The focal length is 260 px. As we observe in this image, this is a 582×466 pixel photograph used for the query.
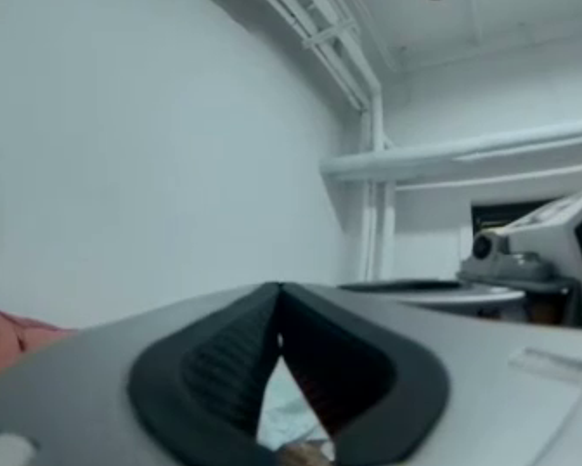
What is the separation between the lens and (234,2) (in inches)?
52.12

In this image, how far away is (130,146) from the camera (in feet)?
3.257

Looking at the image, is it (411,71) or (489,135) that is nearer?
(489,135)

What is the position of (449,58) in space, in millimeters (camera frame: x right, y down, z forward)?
(1600, -1587, 1963)

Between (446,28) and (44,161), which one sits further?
(446,28)

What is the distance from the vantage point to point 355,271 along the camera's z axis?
8.222ft

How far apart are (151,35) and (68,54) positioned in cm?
44.4

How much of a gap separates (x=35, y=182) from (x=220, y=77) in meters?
1.136

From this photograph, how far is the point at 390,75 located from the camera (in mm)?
2309

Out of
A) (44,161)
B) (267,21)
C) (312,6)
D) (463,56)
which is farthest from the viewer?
(463,56)

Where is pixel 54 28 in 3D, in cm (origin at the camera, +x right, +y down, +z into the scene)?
(-97.9, -77.2, 59.9)

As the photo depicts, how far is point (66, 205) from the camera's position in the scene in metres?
0.818

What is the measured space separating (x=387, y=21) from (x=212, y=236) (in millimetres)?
2418

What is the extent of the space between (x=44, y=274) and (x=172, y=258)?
57.1 centimetres

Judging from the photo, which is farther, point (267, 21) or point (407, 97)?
point (407, 97)

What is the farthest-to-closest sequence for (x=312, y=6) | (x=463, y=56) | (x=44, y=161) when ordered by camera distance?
(x=463, y=56)
(x=312, y=6)
(x=44, y=161)

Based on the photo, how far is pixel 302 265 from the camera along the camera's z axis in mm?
2115

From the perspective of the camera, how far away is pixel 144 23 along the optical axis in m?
0.902

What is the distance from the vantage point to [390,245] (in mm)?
2177

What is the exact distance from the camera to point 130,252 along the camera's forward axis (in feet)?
3.472

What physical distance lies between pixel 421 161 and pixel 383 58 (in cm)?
116.8

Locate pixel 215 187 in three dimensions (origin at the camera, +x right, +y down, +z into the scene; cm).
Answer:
(-41.7, -24.0, 139.6)

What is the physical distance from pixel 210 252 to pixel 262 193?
534 mm
